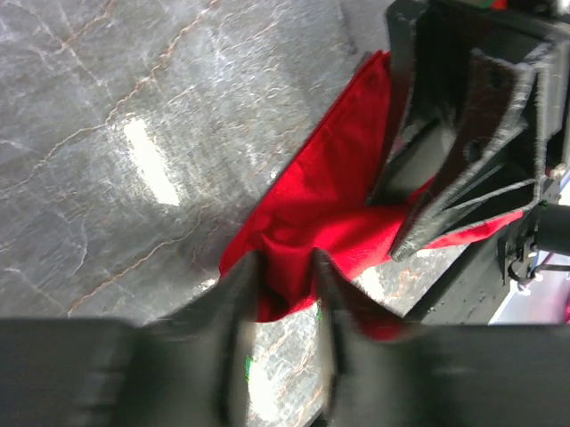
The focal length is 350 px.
> How far is the red cloth at column 313, row 208 beyond where the jaws currently end, along the gripper axis?
1. 4.2 cm 2. 6.0 cm 3. 8.6 cm 4. 2.9 cm
1. 4.2 cm
> What lateral offset do the fingertips have to make up to be aligned with the red cloth at column 313, row 208 in centimetres?
Right 1.5 cm
